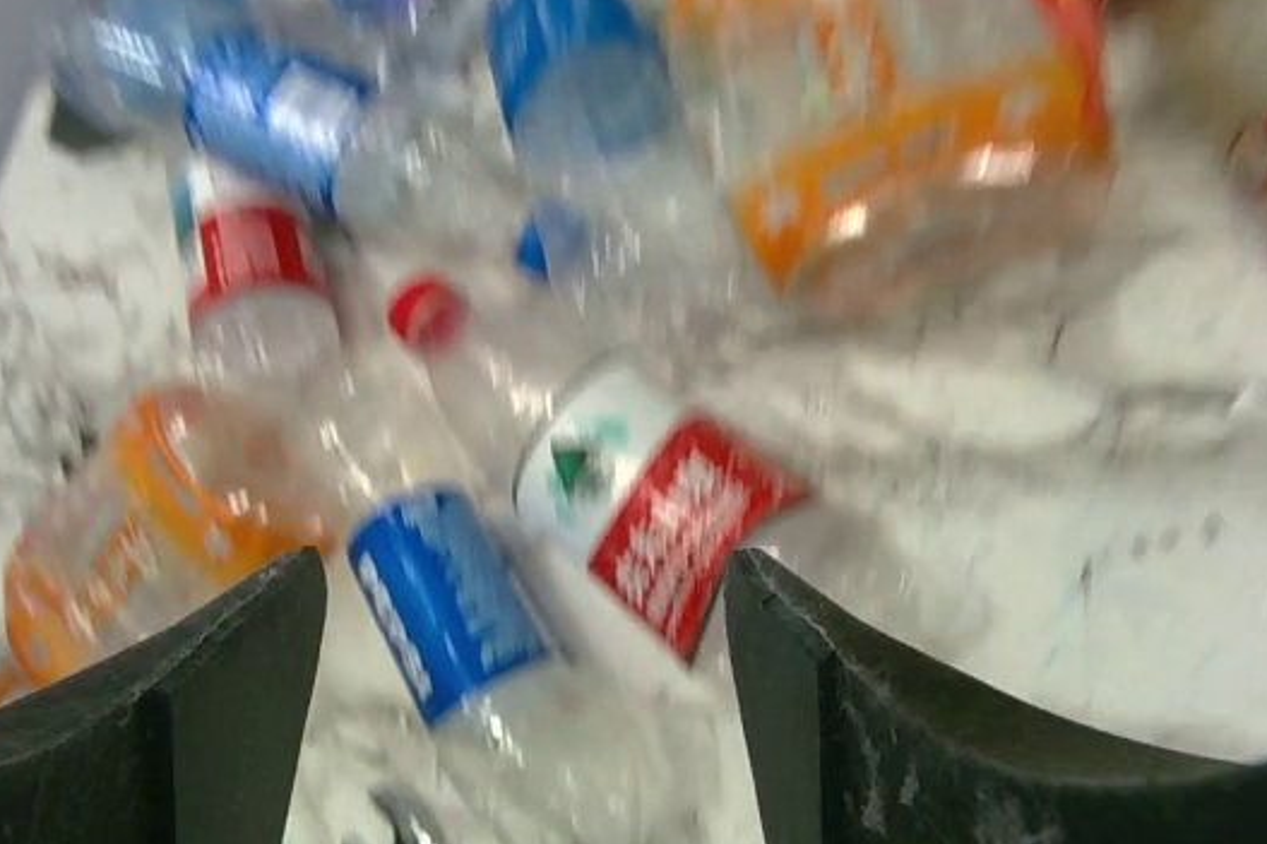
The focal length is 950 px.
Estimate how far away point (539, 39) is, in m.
0.335
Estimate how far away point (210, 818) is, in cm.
10.0
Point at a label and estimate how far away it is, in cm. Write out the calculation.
Location: (457, 621)
Endpoints: (394, 498), (487, 685)
Size in the image = sqrt((487 - 394)^2 + (685 - 498)^2) = 209 px
Real size ≈ 7.5 cm
Depth = focal length * real size / size in the image = 950 * 7.5 / 209 = 34.1 cm
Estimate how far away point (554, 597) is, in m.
0.366
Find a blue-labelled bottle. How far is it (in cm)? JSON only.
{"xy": [546, 751], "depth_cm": 35.7}
